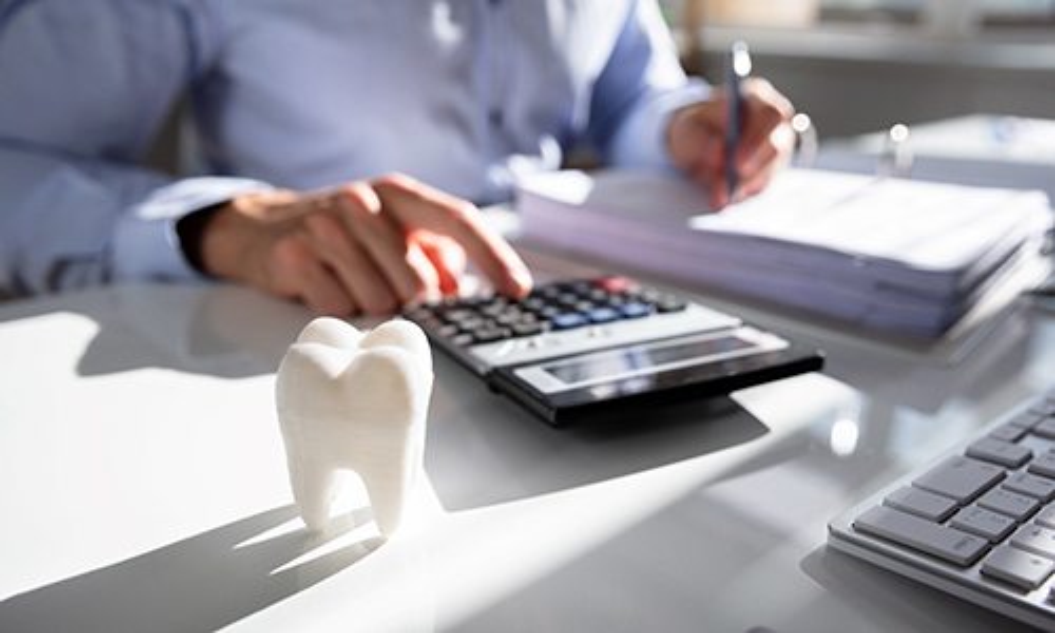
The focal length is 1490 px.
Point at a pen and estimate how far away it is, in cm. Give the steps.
Location: (735, 108)
Edge pixels: (731, 199), (739, 41)
Span in pixels = sqrt((739 - 731)^2 + (199 - 41)^2) = 158 px
Real span: about 9.8 cm
Depth = focal length * real span / span in pixels = 1490 * 9.8 / 158 = 92.4 cm
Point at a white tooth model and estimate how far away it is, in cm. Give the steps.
Location: (355, 414)
Edge pixels: (323, 528), (359, 332)
Span in pixels = sqrt((359 - 323)^2 + (528 - 332)^2) = 199 px
Real span: about 7.1 cm
Depth = focal length * real span / span in pixels = 1490 * 7.1 / 199 = 53.2 cm
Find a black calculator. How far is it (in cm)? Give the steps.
Location: (606, 344)
Edge pixels: (404, 315), (821, 361)
Span in pixels = sqrt((821 - 404)^2 + (361 - 315)^2) = 420 px
Real span: about 19.4 cm
Depth = focal length * real span / span in pixels = 1490 * 19.4 / 420 = 68.8 cm
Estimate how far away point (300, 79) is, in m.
1.07
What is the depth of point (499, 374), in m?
0.65
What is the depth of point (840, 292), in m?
0.81
